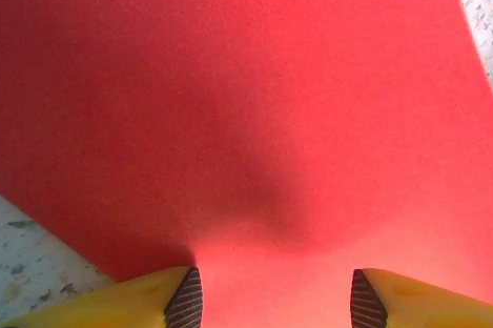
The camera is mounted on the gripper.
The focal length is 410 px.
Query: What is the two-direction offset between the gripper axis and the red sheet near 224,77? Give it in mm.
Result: Left by 10 mm / up by 47 mm.
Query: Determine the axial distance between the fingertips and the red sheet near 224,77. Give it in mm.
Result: 8 mm.
